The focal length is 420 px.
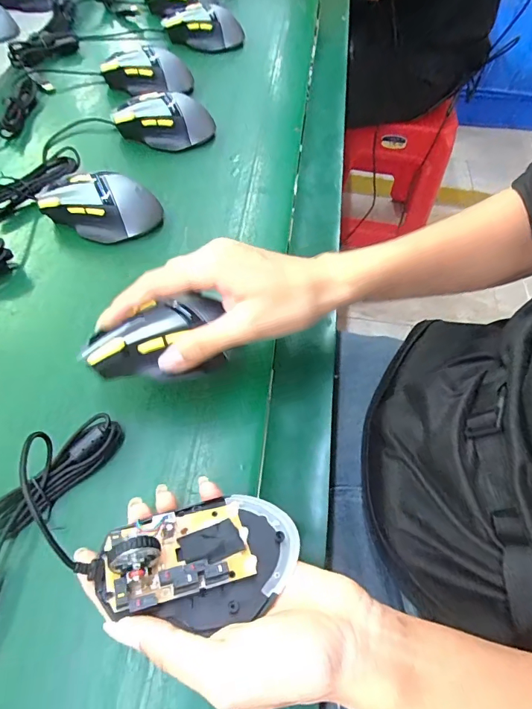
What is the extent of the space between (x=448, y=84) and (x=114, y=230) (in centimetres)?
94.6

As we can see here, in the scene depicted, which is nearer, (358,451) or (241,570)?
(241,570)

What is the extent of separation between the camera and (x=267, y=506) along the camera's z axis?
275mm

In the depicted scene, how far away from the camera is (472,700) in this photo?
200 mm

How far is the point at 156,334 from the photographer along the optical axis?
27.5 centimetres

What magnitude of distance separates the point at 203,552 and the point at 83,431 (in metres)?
0.13

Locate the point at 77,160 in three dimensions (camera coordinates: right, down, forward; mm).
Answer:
(-204, -210, 452)

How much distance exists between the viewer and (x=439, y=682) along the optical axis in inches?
7.94

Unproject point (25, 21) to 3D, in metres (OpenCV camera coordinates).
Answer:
(-0.360, -0.500, 0.625)

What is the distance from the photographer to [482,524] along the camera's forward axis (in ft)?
0.98

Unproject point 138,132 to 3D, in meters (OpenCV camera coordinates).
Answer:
(-0.147, -0.257, 0.481)

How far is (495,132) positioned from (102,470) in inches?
81.77

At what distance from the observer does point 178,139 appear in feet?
1.59

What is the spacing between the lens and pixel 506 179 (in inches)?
70.80

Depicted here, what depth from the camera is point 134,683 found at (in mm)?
242

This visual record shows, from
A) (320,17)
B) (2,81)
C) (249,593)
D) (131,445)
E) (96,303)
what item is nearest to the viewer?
(249,593)

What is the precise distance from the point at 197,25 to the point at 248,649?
2.422ft

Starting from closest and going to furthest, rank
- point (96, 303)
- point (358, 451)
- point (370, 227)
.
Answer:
point (96, 303) → point (358, 451) → point (370, 227)

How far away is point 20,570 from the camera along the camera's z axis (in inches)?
10.56

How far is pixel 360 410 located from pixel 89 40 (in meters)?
0.65

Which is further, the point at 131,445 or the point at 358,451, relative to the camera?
the point at 358,451

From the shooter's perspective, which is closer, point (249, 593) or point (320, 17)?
point (249, 593)

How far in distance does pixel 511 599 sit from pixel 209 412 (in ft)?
0.82
